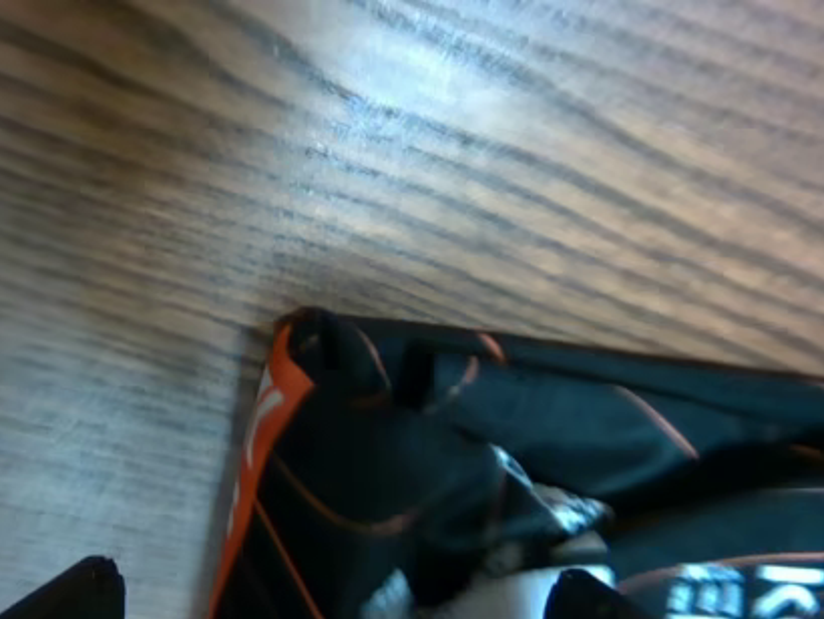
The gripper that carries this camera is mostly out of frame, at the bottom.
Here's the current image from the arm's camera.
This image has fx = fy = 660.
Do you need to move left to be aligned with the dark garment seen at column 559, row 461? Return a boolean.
False
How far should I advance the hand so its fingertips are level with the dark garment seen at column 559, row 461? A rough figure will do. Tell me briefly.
It's 0.04 meters.
